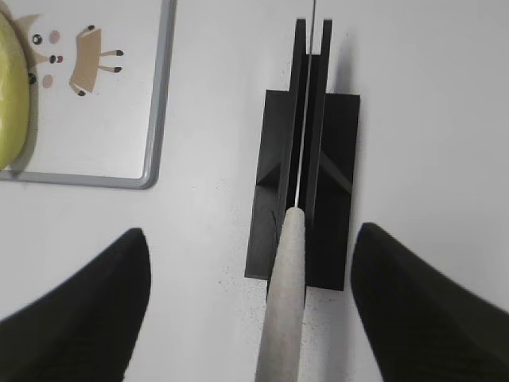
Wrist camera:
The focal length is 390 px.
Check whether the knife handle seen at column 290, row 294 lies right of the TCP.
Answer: yes
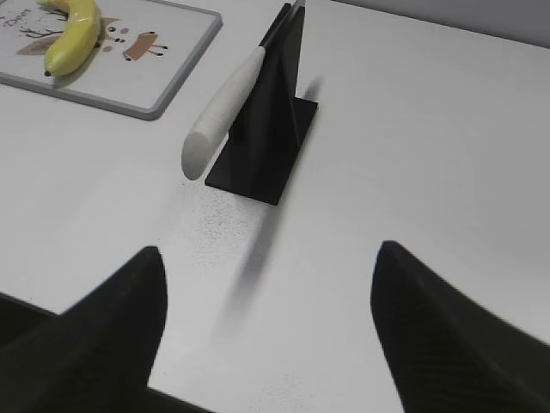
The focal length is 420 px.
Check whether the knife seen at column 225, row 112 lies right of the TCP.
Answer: no
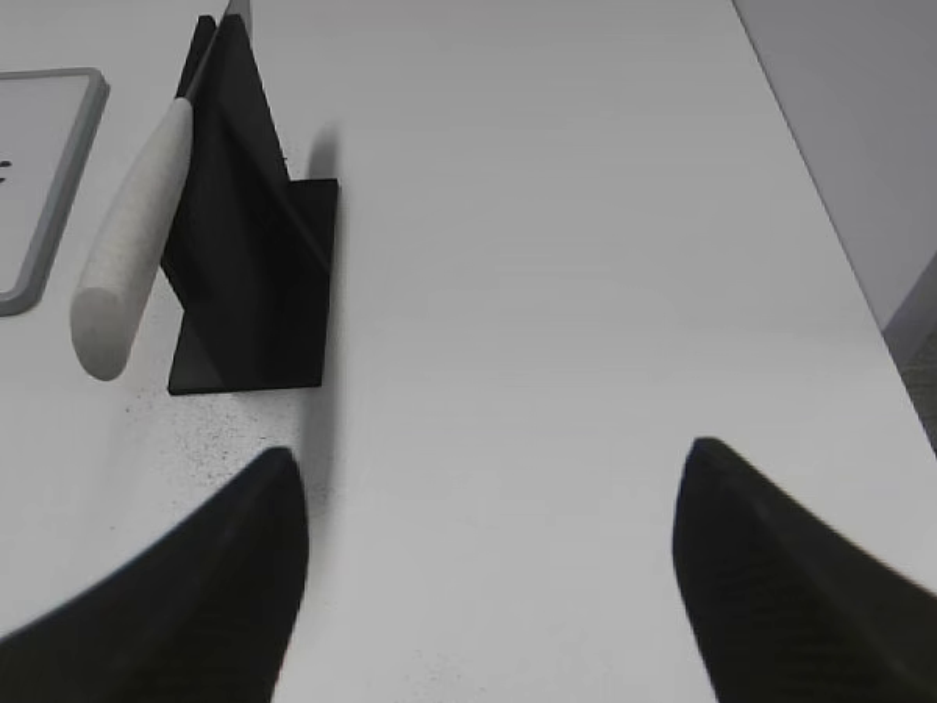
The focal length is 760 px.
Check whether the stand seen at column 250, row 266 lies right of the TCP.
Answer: no
